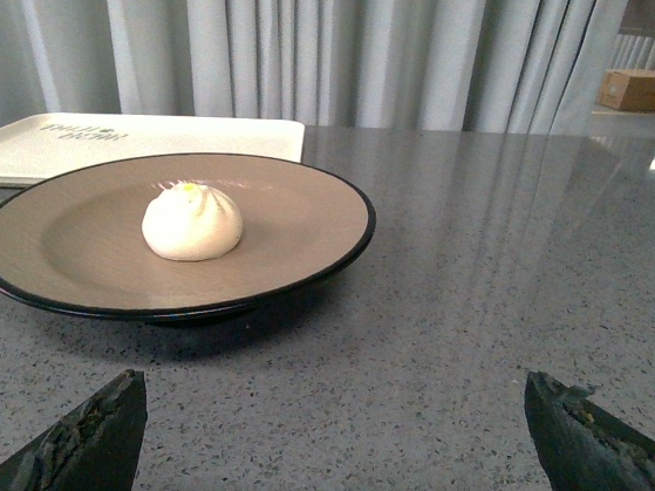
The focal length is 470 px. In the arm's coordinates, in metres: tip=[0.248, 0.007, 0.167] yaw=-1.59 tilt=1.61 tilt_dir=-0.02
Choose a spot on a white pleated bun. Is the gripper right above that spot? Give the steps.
White pleated bun: at (191, 222)
Where the gripper would land: below the picture
Error right in the picture ~ -0.062 m
Error up in the picture ~ 0.165 m
Picture right, in the arm's axes = (cos(yaw), sin(yaw)) = (cos(-1.59), sin(-1.59)) = (-0.019, -1.000)
Picture up, in the arm's axes = (-sin(yaw), cos(yaw)) = (1.000, -0.019)
Move = error right * picture right + error up * picture up = -0.062 * (-0.019, -1.000) + 0.165 * (1.000, -0.019) = (0.166, 0.059) m
Goal = tip + move = (0.248, 0.007) + (0.166, 0.059) = (0.414, 0.066) m
Length of the move = sqrt(0.166**2 + 0.059**2) = 0.176 m
Lined up (within 0.02 m)? 0.176 >= 0.02, so no
